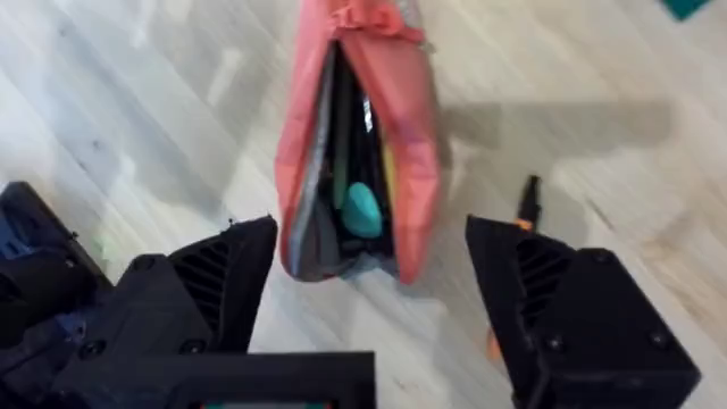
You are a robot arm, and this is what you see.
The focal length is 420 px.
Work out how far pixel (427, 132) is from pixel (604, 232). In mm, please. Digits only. 158
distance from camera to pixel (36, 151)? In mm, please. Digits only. 401
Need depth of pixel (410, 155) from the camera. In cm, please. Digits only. 24.6
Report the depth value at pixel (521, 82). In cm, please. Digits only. 29.5
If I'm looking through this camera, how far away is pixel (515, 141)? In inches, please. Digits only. 11.9
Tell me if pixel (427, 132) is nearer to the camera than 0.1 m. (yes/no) no
